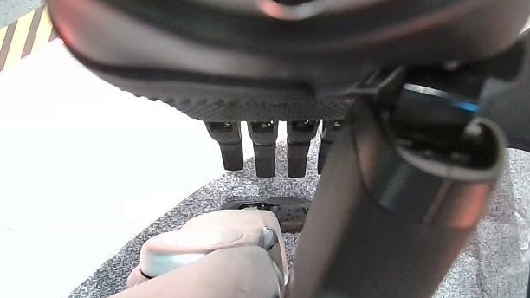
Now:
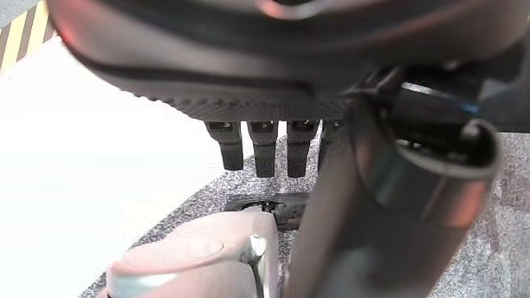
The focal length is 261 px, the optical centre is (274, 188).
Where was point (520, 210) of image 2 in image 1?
[500, 220]
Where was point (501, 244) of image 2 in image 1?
[482, 252]
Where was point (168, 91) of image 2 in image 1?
on the gripper
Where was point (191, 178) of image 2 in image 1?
[189, 179]
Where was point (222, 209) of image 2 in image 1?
[218, 209]
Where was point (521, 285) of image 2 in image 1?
[500, 291]
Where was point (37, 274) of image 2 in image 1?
[30, 268]
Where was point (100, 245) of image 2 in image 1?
[96, 241]
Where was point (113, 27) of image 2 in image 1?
on the gripper
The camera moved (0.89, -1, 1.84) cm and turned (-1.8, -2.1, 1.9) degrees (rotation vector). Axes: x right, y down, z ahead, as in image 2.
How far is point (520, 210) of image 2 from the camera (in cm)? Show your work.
Same point in image 1: (500, 220)
Lens distortion: small
Without the rotation = (500, 220) rotated by (1.8, 2.1, -1.9) degrees = (517, 205)
Disparity in y = 205 - 210 = -5 px, too small to triangulate
Depth by eye ≈ 52.6 cm
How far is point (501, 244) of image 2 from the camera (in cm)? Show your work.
Same point in image 1: (482, 252)
Lens distortion: small
Without the rotation = (482, 252) rotated by (1.8, 2.1, -1.9) degrees = (499, 238)
Disparity in y = 238 - 244 = -6 px, too small to triangulate
Depth by eye ≈ 52.3 cm
